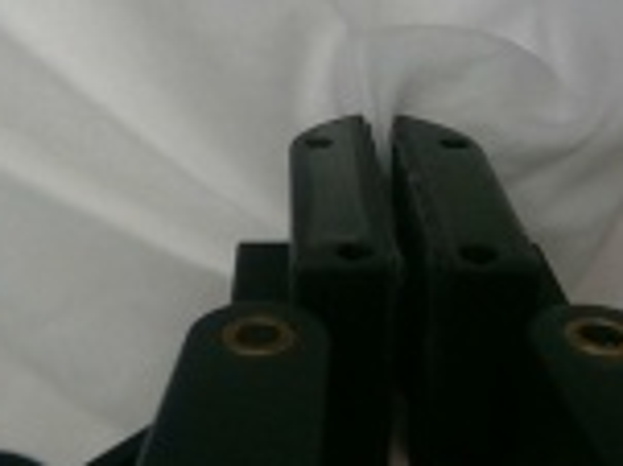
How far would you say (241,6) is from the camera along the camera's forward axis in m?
0.16

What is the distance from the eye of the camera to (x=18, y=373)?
0.14 m

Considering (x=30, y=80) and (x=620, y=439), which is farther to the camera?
(x=30, y=80)

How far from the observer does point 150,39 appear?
0.520 ft

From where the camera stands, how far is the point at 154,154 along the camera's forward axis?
15.1cm

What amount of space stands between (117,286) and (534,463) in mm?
83

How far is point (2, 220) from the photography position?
14.7 cm

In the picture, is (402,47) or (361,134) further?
(402,47)

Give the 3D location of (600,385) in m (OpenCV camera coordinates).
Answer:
(0.021, 0.011, 0.067)

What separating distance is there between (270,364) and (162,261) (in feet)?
0.25

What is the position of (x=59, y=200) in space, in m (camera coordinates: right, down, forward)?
(-0.042, -0.006, 0.149)

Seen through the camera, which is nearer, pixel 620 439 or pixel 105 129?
pixel 620 439

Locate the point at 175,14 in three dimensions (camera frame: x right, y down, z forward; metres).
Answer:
(-0.025, -0.040, 0.159)

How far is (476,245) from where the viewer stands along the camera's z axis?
80 millimetres

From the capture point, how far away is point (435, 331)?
7.8 centimetres

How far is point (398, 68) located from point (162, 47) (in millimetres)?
43

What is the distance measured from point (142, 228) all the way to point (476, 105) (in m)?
0.06

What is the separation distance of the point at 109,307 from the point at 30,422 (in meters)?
0.02

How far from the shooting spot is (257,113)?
5.83 inches

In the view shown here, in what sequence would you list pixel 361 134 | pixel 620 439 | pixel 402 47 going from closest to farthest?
pixel 620 439, pixel 361 134, pixel 402 47

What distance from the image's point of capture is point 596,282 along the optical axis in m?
0.14

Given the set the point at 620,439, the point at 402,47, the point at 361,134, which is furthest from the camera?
the point at 402,47

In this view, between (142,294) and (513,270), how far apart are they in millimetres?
78
